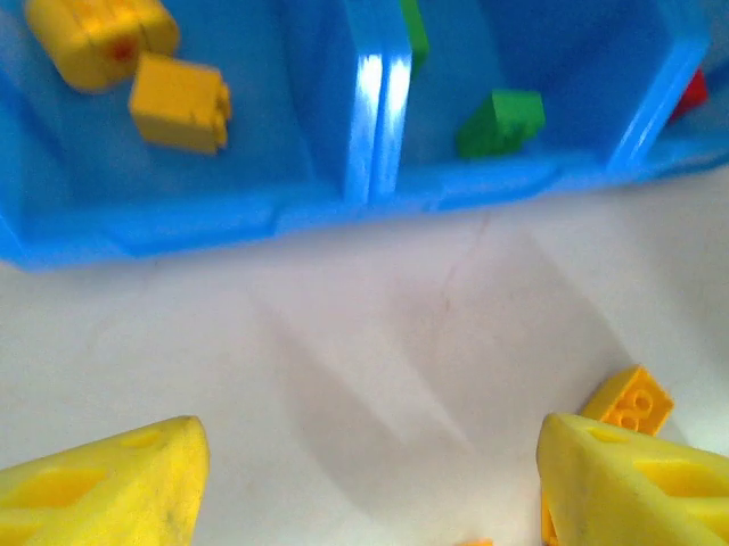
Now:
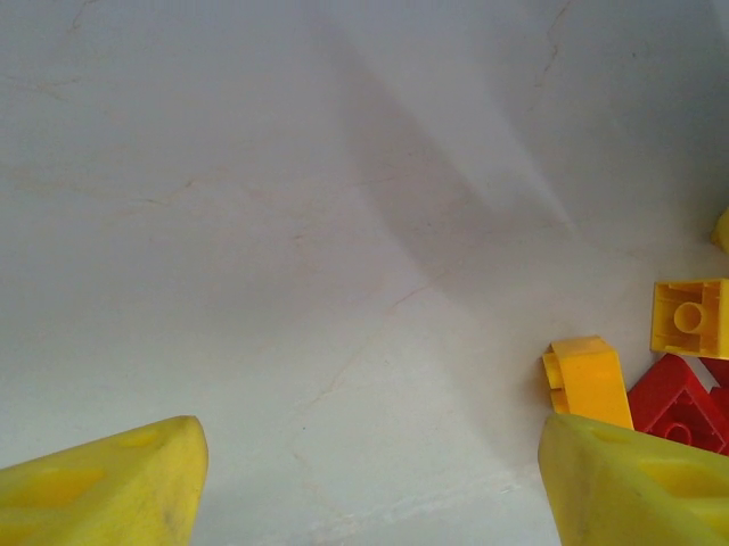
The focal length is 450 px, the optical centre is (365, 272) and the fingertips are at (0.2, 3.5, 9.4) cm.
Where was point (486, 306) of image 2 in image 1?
[402, 522]
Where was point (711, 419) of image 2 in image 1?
out of view
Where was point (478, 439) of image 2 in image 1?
out of view
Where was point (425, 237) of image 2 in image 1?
[351, 473]
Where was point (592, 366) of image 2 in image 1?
out of view
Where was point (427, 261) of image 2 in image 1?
[354, 491]
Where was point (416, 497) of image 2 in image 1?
out of view
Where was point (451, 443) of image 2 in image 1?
out of view
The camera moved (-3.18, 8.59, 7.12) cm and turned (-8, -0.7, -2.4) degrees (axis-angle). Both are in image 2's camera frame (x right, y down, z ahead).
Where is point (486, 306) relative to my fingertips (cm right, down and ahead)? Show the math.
Same point in image 1: (402, 522)
Lens distortion: small
Without the rotation = (402, 522) rotated by (8, 0.7, 2.4) degrees = (396, 447)
Shift in y = 447 - 306 = 141 px
Pixels from centre = 447 - 272 = 175 px
Depth = (focal length * move down - pixels from centre * move ahead) / shift = (450 * 8.59 - 175 * 7.12) / 141 = (3865.5 - 1246) / 141 = 2619.5 / 141 = 18.6 cm
Right of the camera = (x - centre x) * depth / focal length = (486 - 365) * 18.6 / 450 = 5.0 cm
Down from the camera = (y - centre y) * depth / focal length = (306 - 272) * 18.6 / 450 = 1.4 cm
From the fingertips = (right, down, depth) - fingertips = (5.0, 1.4, 18.6) - (0.2, 3.5, 9.4) = (4.8, -2.1, 9.2) cm
Between the fingers? no
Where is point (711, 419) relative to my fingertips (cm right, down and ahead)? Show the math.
Same point in image 1: out of view, so can't triangulate
Depth by eye ≈ 17.7 cm
Right of the camera ≈ 13.8 cm
Down from the camera ≈ 5.9 cm
From the fingertips = (right, down, depth) - fingertips = (13.8, 5.9, 17.7) - (0.2, 3.5, 9.4) = (13.6, 2.4, 8.3) cm
Between the fingers? no
